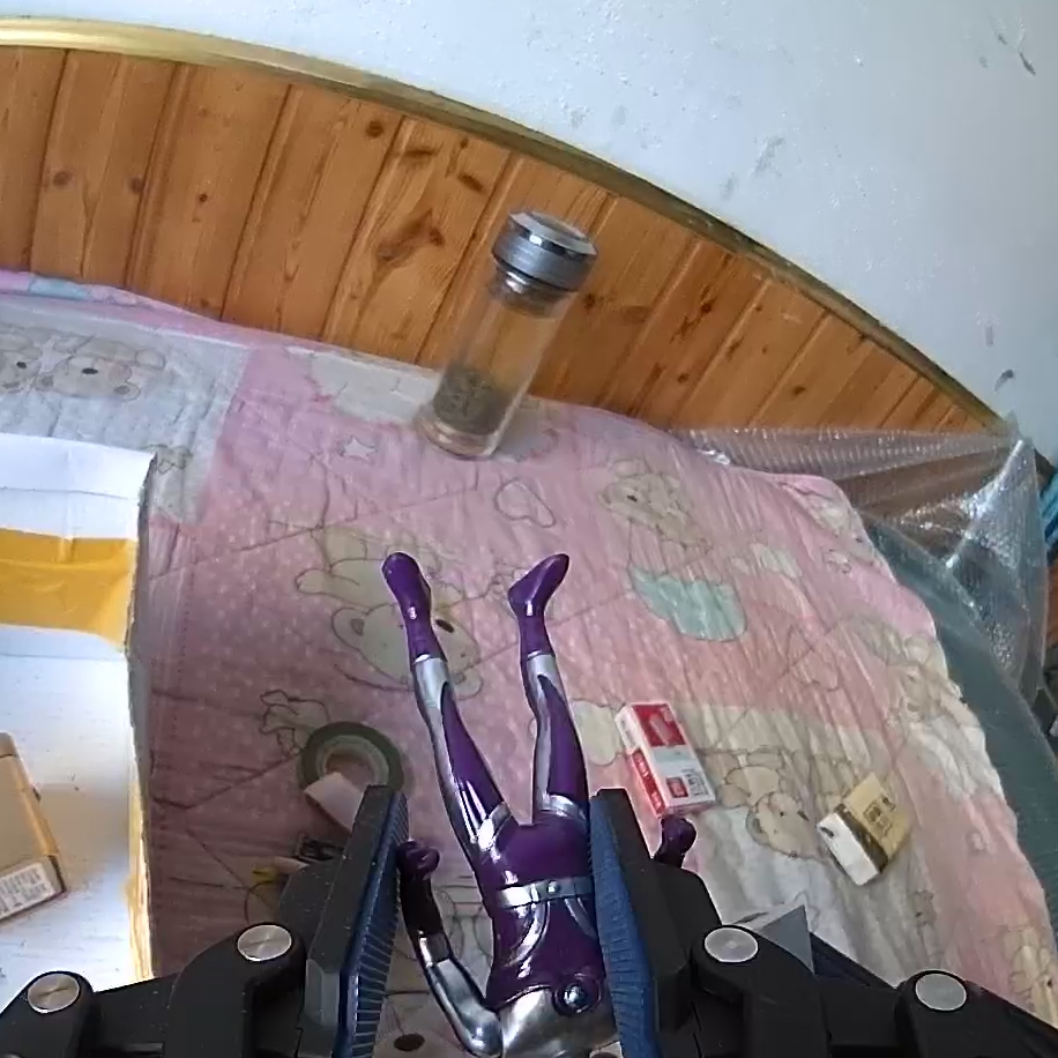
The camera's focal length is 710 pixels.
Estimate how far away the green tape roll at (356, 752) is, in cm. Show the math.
Actual span ≈ 4.6 cm
Opposite edges: (299, 754), (400, 755)
Apparent span = √((400 − 299)² + (755 − 754)²) = 101 px
Depth = focal length × actual span ÷ apparent span = 710 × 4.6 ÷ 101 = 32.3 cm
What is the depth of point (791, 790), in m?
0.425
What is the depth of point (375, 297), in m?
0.555
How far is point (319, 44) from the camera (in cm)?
38.3
